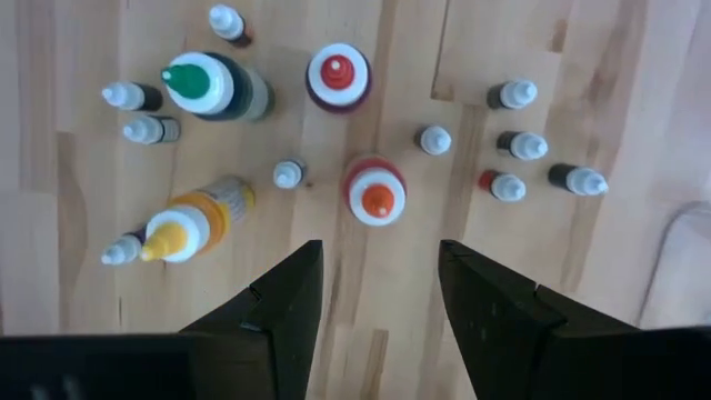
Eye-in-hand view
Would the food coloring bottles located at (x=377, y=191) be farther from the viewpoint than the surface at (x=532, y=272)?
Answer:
no
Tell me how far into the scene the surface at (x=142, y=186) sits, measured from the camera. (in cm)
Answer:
About 26.7 cm.
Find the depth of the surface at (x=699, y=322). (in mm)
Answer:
Looks like 292 mm.
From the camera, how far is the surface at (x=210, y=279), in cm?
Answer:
Around 28.0 cm.
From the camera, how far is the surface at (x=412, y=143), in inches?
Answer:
The surface at (x=412, y=143) sits about 10.4 in away.
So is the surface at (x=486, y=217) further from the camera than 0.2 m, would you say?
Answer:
yes
